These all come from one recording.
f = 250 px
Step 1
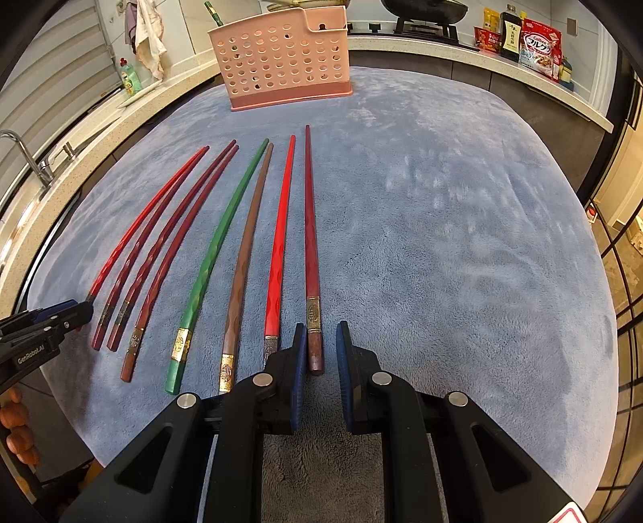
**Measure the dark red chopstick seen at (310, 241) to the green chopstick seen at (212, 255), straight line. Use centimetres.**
6.7 centimetres

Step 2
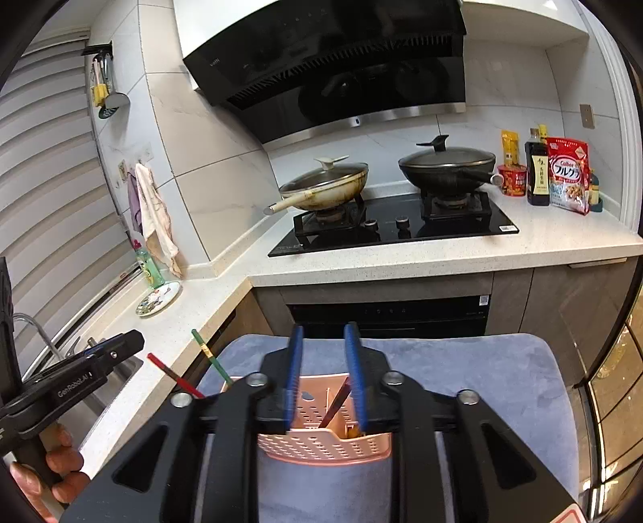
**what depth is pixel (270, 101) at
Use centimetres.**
80.1 centimetres

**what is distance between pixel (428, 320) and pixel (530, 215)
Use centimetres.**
48.3 centimetres

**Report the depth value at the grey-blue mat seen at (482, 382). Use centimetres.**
30.6 centimetres

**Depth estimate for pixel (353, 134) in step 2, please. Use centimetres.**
95.3 centimetres

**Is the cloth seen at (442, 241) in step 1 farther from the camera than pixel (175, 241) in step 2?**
No

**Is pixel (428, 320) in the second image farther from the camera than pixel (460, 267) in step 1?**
Yes

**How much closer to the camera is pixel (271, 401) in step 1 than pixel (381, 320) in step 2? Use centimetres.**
62.5 centimetres

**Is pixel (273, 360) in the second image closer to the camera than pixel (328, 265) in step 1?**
Yes

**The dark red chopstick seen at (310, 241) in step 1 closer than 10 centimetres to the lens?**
No

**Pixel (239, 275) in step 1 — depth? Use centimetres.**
14.5 centimetres

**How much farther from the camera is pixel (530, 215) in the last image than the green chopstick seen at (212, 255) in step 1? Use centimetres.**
41.1 centimetres

